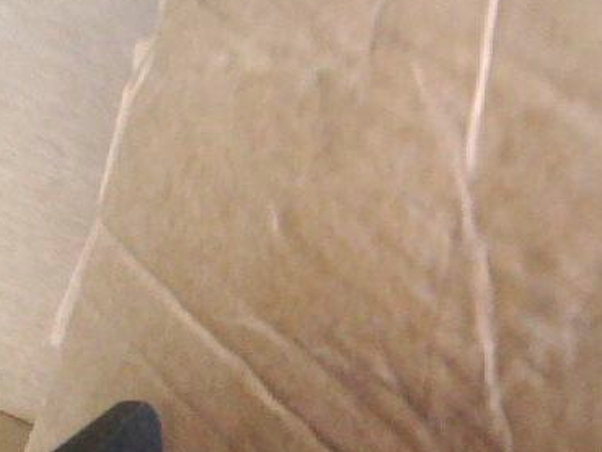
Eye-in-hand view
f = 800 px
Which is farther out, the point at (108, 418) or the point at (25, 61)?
The point at (25, 61).
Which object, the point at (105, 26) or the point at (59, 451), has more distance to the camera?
The point at (105, 26).
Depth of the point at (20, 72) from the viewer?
195 millimetres.
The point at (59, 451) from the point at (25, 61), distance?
116 millimetres.
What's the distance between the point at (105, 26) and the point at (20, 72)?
24 millimetres.
